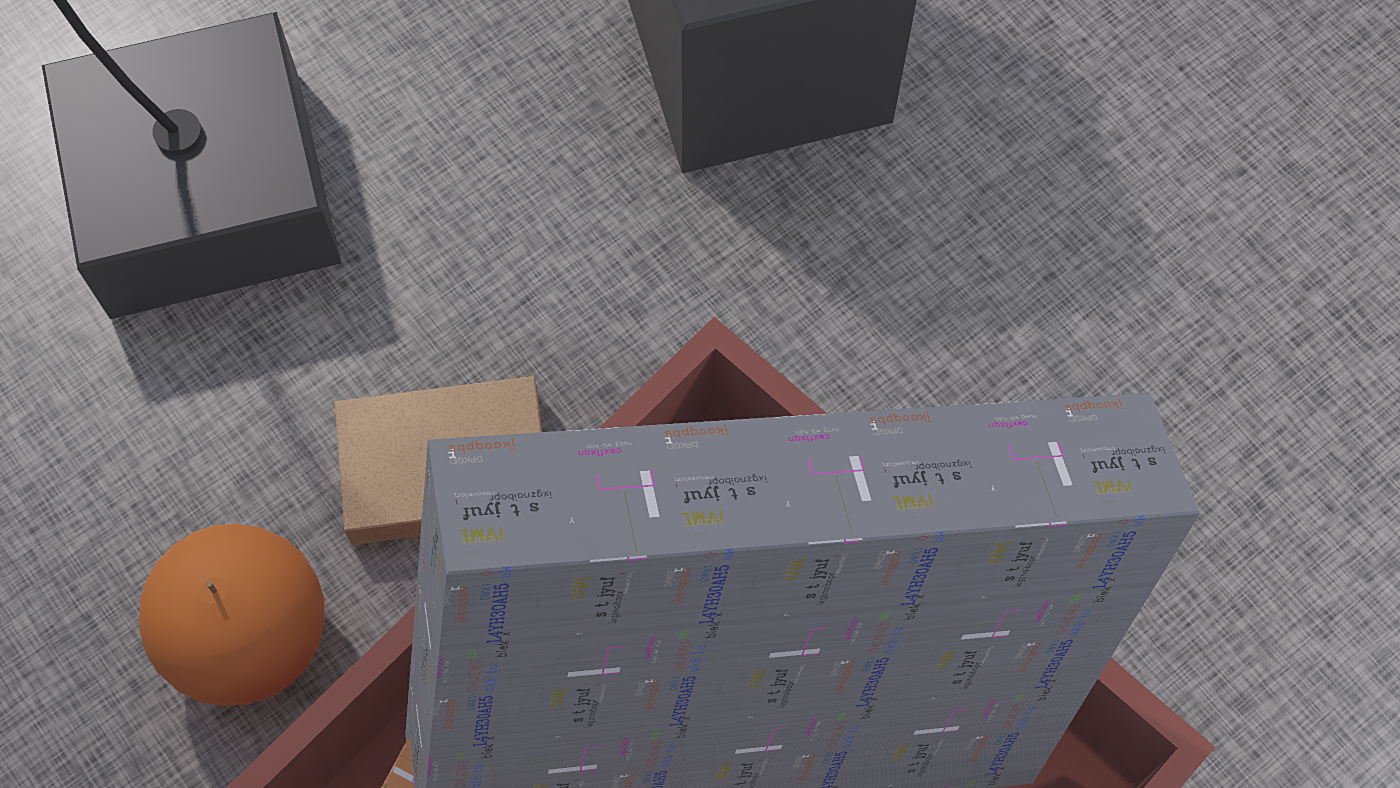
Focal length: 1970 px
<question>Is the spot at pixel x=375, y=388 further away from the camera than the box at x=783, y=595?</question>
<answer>yep</answer>
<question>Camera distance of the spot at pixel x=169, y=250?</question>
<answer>38.0 in</answer>
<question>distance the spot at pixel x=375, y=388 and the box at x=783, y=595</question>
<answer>14.5 in</answer>
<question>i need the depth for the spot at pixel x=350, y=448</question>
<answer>38.0 in</answer>
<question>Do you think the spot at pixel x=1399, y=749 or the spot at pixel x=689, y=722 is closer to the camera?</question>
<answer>the spot at pixel x=689, y=722</answer>
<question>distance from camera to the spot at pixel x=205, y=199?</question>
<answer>38.2 in</answer>
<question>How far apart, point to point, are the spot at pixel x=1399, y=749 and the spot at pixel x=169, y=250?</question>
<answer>25.2 in</answer>
